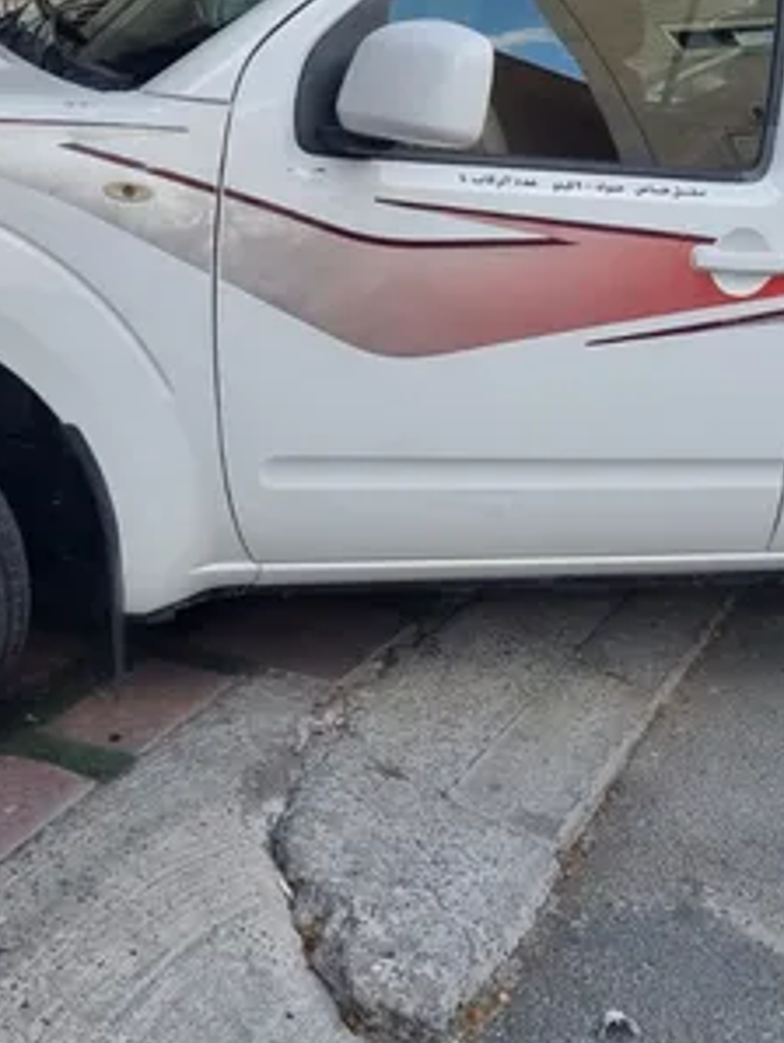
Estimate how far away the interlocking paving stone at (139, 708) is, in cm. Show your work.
Edges: (50, 727), (228, 679)
Actual size ≈ 40.9 cm
Size in the image = √((228 - 50)² + (727 - 679)²) = 184 px
Focal length ≈ 1690 px
Distance = focal length · actual size / size in the image = 1690 · 40.9 / 184 = 375.7 cm
